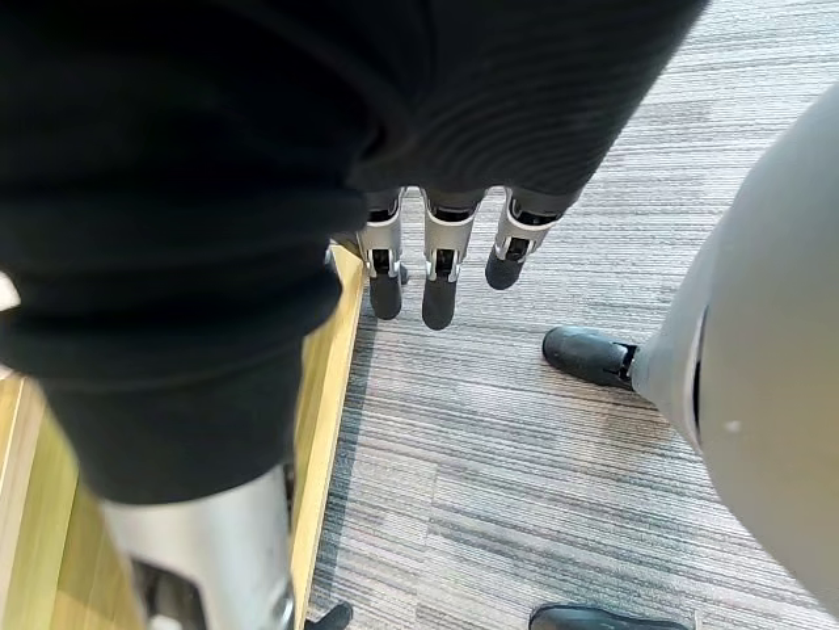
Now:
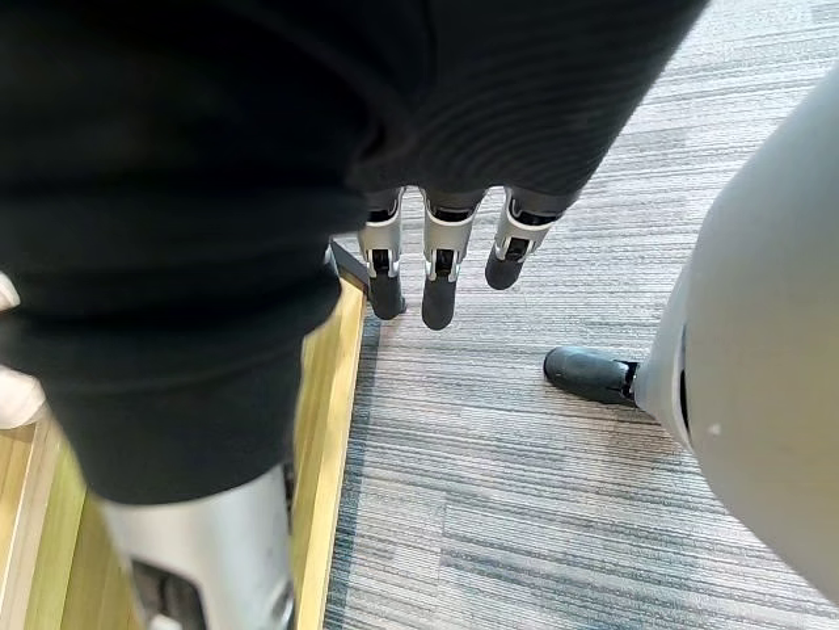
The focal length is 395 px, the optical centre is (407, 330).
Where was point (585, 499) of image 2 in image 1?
[573, 478]
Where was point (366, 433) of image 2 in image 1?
[362, 403]
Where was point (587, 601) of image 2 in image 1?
[568, 576]
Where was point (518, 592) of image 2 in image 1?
[501, 563]
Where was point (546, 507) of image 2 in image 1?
[534, 484]
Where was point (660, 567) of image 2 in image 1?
[641, 548]
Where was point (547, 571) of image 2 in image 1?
[530, 545]
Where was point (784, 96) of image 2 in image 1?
[819, 71]
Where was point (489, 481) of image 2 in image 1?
[480, 455]
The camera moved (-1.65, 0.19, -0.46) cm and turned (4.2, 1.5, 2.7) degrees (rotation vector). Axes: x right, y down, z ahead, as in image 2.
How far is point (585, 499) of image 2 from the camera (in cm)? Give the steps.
In image 1: (573, 478)
Lens distortion: small
With the camera's turn undone = (573, 478) rotated by (-4.2, -1.5, -2.7) degrees = (573, 502)
Shift in x = 573 - 585 = -12 px
Pixels from centre = 573 - 407 = 166 px
Depth = (focal length * move right - pixels from centre * move ahead) / shift = (395 * (-1.65) - 166 * (-0.46)) / (-12) = (-651.75 - (-76.36)) / (-12) = -575.39 / (-12) = 47.9 cm
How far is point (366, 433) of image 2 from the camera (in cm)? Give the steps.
In image 1: (362, 403)
Lens distortion: small
With the camera's turn undone = (362, 403) rotated by (-4.2, -1.5, -2.7) degrees = (355, 436)
Shift in x = 355 - 366 = -11 px
Pixels from centre = 355 - 407 = -52 px
Depth = (focal length * move right - pixels from centre * move ahead) / shift = (395 * (-1.65) - (-52) * (-0.46)) / (-11) = (-651.75 - 23.92) / (-11) = -675.67 / (-11) = 61.4 cm
